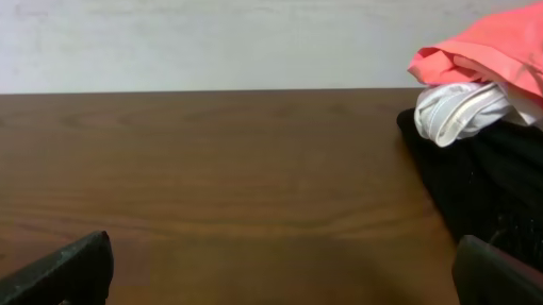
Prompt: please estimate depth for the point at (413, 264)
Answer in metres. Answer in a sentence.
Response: The distance between the lens and the point at (413, 264) is 0.298 m.

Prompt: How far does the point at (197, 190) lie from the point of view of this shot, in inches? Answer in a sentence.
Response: The point at (197, 190) is at a depth of 15.4 in.

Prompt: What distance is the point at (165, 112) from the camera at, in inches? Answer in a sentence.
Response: In camera coordinates, the point at (165, 112) has a depth of 22.1 in.

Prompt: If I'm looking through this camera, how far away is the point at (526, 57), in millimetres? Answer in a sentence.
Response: Seen from the camera, the point at (526, 57) lies at a depth of 246 mm.

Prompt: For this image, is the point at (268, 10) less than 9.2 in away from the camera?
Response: No.

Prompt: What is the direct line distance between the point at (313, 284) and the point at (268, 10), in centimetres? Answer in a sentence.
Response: The real-world distance between the point at (313, 284) and the point at (268, 10) is approximately 42.8 cm.

